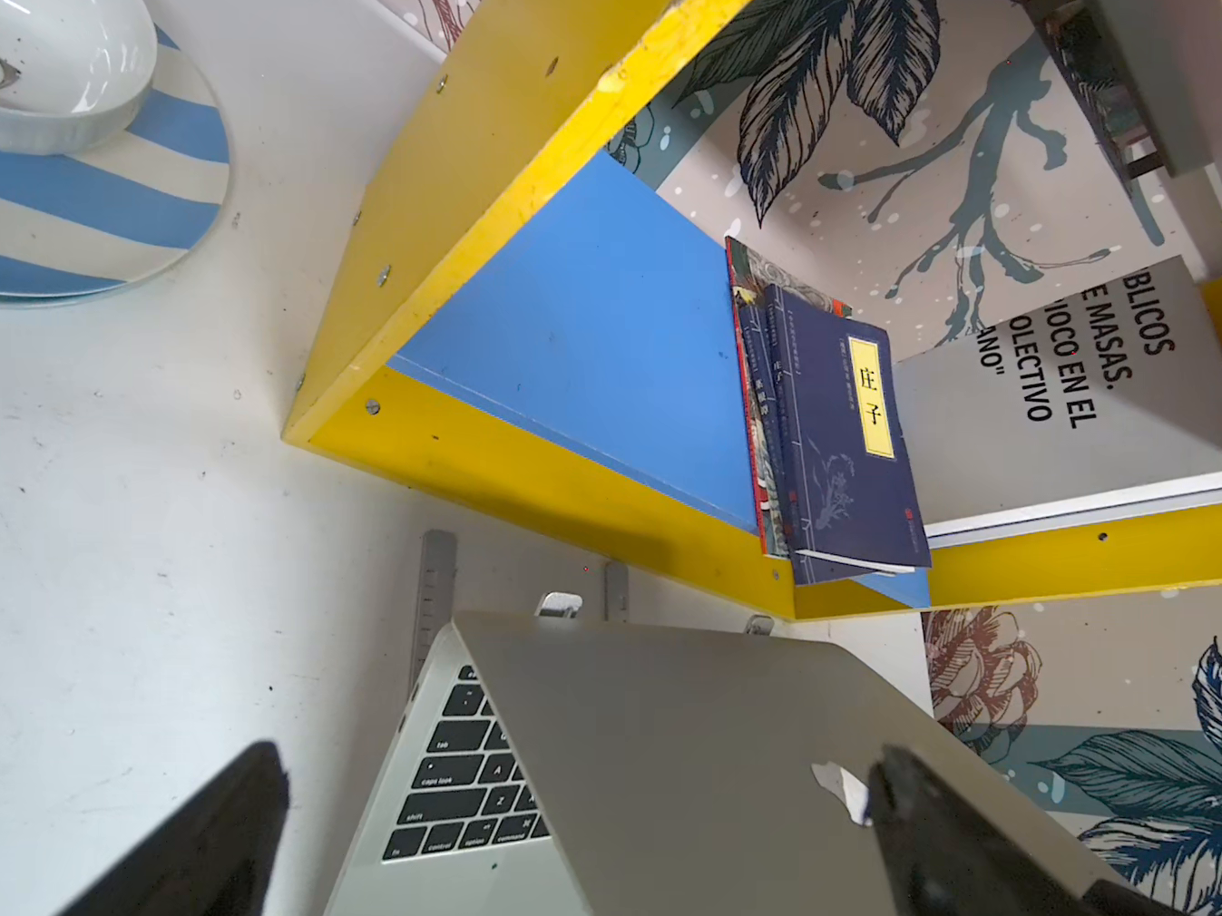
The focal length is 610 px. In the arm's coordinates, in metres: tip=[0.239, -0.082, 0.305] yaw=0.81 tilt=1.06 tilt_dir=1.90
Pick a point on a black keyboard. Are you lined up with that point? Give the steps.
Black keyboard: at (469, 790)
Where the gripper would land if lowered straight down: (209, 733)
Gap right in the image ≈ 0.098 m
Gap up in the image ≈ -0.024 m
Image right, in the arm's axes = (cos(yaw), sin(yaw)) = (cos(0.81), sin(0.81)) = (0.689, 0.724)
Image up, in the arm's axes = (-sin(yaw), cos(yaw)) = (-0.724, 0.689)
Move = gap right · image right + gap up · image up = 0.098 · (0.689, 0.724) + (-0.024) · (-0.724, 0.689) = (0.085, 0.054) m
Goal = tip + move = (0.239, -0.082) + (0.085, 0.054) = (0.324, -0.028) m
Length of the move = √(0.085² + 0.054²) = 0.101 m
Lined up (within 0.02 m)? 0.101 ≥ 0.02, so no
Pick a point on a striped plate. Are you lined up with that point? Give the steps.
Striped plate: at (7, 204)
Where the gripper would land if lowered straight down: (209, 733)
Gap right in the image ≈ -0.141 m
Gap up in the image ≈ 0.228 m
Image right, in the arm's axes = (cos(yaw), sin(yaw)) = (cos(0.81), sin(0.81)) = (0.689, 0.724)
Image up, in the arm's axes = (-sin(yaw), cos(yaw)) = (-0.724, 0.689)
Move = gap right · image right + gap up · image up = -0.141 · (0.689, 0.724) + 0.228 · (-0.724, 0.689) = (-0.262, 0.055) m
Goal = tip + move = (0.239, -0.082) + (-0.262, 0.055) = (-0.023, -0.027) m
Length of the move = √((-0.262)² + 0.055²) = 0.268 m
Lined up (within 0.02 m)? 0.268 ≥ 0.02, so no
